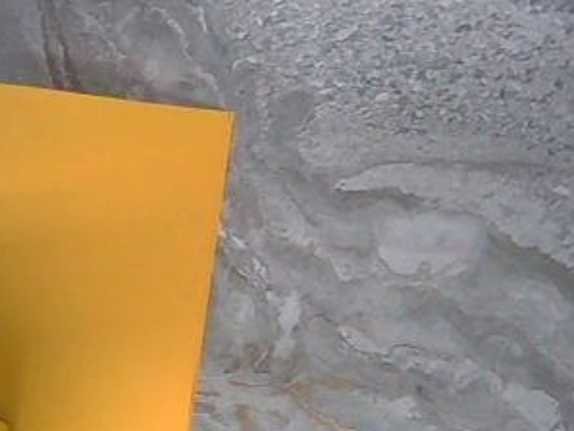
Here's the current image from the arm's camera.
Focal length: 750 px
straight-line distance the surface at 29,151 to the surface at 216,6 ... 6.5 cm
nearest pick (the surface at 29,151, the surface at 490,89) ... the surface at 490,89
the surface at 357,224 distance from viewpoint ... 18.4 cm
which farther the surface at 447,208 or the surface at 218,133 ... the surface at 218,133
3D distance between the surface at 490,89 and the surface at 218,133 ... 6.9 cm
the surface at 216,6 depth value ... 21.5 cm
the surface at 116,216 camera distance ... 20.5 cm
